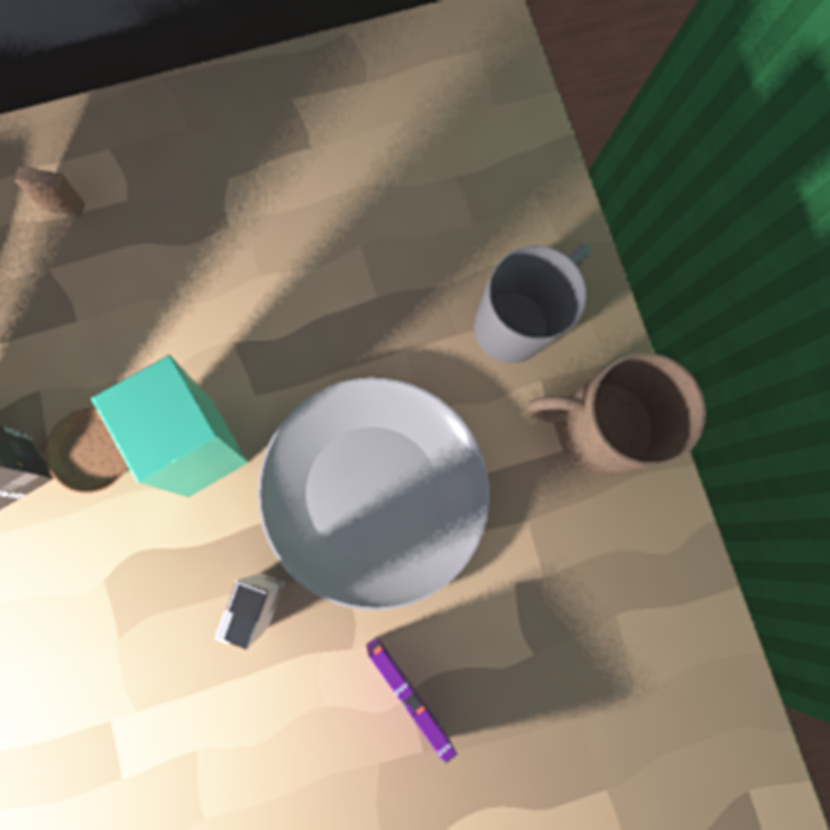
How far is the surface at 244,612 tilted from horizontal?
0 deg
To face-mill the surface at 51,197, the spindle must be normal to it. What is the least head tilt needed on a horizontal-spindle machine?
0 deg
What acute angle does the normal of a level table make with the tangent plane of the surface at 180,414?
90 deg
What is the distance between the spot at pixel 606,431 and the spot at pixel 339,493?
22.7 centimetres
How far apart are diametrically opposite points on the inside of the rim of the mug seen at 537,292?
7.0 centimetres
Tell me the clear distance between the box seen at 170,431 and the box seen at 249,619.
8.3 centimetres
